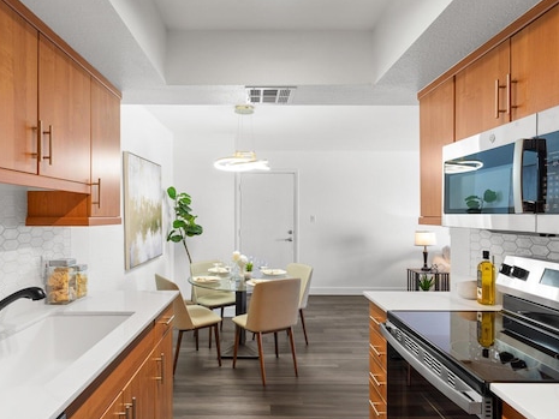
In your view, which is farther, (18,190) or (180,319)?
(180,319)

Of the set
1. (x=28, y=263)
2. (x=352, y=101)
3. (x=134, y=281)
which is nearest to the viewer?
(x=28, y=263)

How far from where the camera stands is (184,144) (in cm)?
567

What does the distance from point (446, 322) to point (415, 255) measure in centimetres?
522

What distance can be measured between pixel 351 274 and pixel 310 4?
522 centimetres

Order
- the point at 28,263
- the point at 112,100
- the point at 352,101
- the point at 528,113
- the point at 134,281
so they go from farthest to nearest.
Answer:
the point at 134,281, the point at 352,101, the point at 112,100, the point at 28,263, the point at 528,113

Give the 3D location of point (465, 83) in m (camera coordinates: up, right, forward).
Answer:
(0.64, 0.95, 2.18)

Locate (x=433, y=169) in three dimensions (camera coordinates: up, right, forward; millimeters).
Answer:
(237, 913, 2531)

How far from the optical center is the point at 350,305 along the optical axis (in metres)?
6.08

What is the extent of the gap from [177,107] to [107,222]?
83.6 inches

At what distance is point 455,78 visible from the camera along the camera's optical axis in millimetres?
2291

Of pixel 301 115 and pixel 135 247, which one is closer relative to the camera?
pixel 135 247

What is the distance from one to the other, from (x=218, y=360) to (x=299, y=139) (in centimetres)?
337

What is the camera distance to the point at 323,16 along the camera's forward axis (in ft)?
7.73

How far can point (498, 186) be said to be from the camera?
1736 mm

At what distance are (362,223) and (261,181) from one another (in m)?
1.80

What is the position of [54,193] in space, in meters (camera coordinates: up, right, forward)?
(0.08, -1.16, 2.07)

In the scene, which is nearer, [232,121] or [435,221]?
[435,221]

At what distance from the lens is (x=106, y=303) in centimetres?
222

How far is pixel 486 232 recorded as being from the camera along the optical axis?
2.54 metres

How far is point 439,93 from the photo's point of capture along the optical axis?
2.48 metres

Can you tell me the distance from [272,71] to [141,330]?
5.39ft

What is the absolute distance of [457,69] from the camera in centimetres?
225
